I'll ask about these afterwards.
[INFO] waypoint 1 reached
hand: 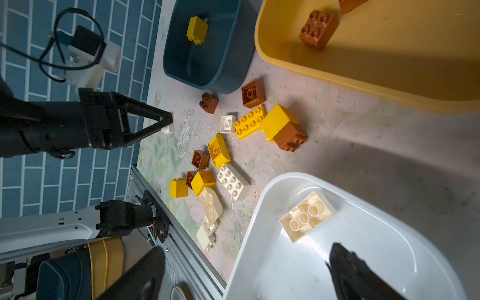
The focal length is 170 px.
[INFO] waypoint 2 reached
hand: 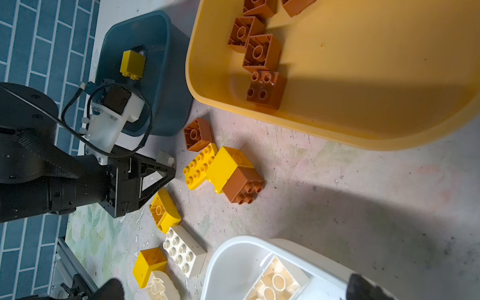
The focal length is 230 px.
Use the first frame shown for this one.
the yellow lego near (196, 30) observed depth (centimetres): 38.6
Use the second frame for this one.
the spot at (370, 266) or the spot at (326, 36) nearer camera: spot at (370, 266)
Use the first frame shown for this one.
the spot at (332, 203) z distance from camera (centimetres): 20.7
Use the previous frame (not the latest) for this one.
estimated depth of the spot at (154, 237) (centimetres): 54.9
